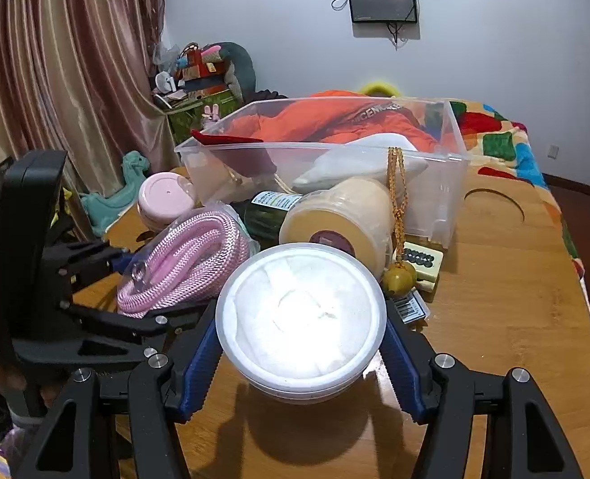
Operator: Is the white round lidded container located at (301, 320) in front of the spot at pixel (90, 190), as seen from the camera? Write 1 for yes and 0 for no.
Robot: 1
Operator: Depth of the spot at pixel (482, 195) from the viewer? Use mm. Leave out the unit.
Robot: 244
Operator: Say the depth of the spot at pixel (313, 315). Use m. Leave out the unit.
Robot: 0.099
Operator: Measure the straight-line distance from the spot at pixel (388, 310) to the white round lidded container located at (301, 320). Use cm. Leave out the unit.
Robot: 3.4
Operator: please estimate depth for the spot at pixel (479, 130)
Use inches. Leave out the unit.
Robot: 25.2
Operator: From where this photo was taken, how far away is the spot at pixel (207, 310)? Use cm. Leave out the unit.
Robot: 10.6
